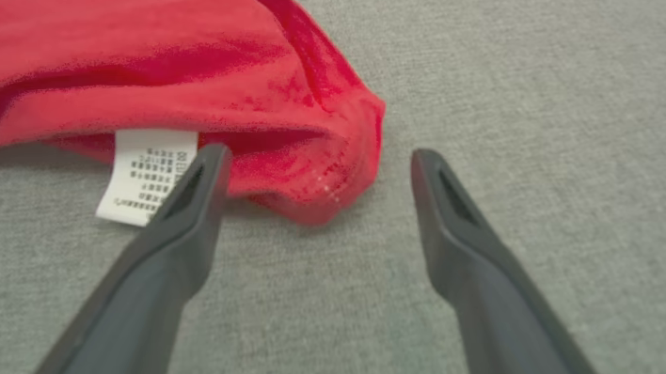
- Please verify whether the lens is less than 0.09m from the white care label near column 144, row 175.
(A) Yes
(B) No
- B
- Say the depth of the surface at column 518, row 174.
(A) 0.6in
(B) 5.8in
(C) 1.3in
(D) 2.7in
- B
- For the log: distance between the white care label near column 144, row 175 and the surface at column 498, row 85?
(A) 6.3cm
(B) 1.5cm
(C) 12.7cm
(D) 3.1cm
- C
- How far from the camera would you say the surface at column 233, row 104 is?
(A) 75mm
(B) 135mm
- B
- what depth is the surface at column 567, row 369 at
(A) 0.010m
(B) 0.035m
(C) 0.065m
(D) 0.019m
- C
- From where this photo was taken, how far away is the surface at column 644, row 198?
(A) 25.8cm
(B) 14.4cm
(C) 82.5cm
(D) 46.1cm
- B
